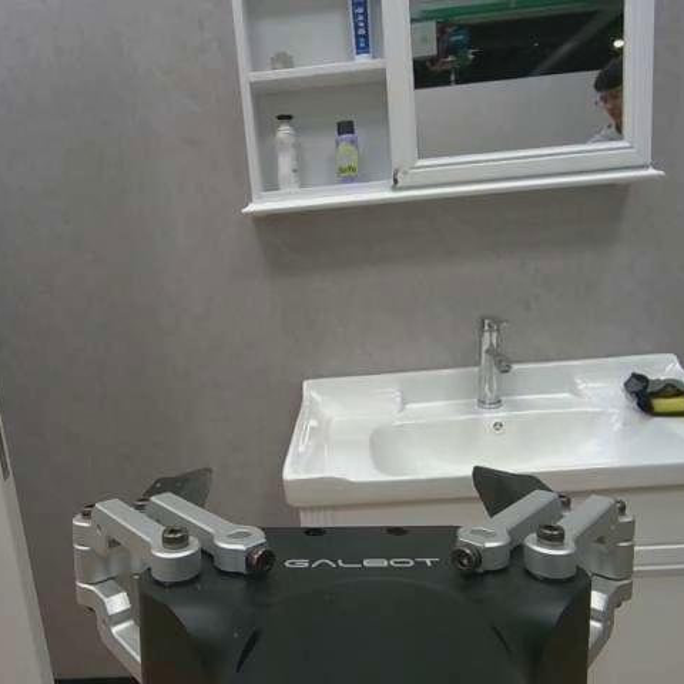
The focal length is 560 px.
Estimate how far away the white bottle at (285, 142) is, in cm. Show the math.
Actual size: about 9.4 cm
Endpoints: (284, 114), (289, 188)
Apparent size = sqrt((289 - 284)^2 + (188 - 114)^2) = 74 px
Distance = focal length * actual size / apparent size = 560 * 9.4 / 74 = 71.1 cm
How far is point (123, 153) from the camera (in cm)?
85.0
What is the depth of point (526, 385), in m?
0.86
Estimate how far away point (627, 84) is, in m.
0.73
